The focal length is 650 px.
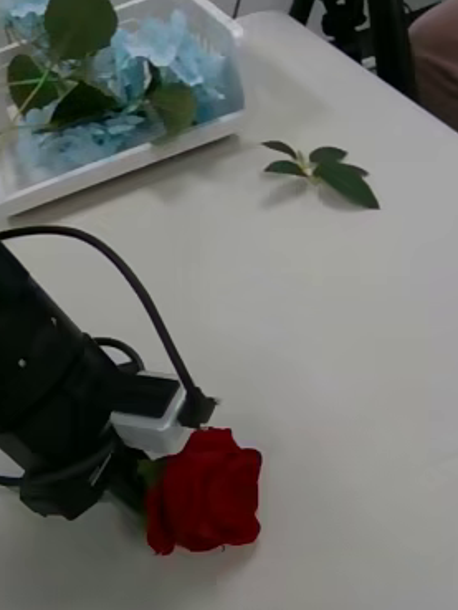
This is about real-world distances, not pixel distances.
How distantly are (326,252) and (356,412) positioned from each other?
0.650ft

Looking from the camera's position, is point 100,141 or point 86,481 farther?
point 100,141

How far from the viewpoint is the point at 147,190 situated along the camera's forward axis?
0.78 metres

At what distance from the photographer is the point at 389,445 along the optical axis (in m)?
0.47

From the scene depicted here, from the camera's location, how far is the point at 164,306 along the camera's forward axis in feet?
2.05

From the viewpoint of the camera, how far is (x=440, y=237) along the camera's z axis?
632 millimetres

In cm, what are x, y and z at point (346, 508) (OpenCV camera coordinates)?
(8.0, 13.9, 43.7)

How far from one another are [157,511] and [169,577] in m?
0.05

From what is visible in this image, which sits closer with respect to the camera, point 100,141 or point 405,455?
point 405,455

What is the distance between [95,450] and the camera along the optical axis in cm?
39.4

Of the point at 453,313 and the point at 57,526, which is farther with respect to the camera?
the point at 453,313

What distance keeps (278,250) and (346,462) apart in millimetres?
257

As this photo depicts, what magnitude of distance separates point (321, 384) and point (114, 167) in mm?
395

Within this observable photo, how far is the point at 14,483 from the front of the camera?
1.553 ft

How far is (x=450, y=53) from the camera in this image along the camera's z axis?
1.37m

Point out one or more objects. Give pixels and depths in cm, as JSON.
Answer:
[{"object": "box", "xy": [109, 176], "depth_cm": 77.9}, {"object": "rose", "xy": [207, 495], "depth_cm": 40.0}]

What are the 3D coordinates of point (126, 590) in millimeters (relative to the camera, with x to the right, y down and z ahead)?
(-68, 192, 415)

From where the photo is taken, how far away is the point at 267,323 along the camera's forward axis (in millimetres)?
585
